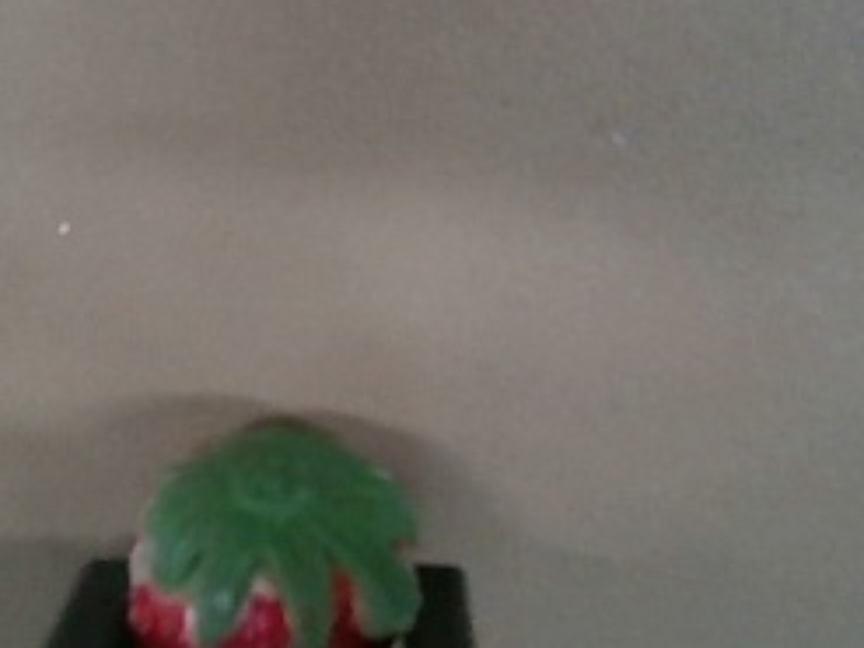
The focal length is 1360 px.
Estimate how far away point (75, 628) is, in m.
0.141
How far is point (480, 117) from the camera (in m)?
0.147
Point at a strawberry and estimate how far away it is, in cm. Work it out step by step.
Position in the image: (271, 583)
Edges: (131, 572), (411, 572)
Size in the image = 411 - 131 = 280 px
Physical size ≈ 2.9 cm
Distance from the camera = focal length · physical size / size in the image = 1360 · 2.9 / 280 = 14.1 cm
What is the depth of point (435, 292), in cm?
15.3
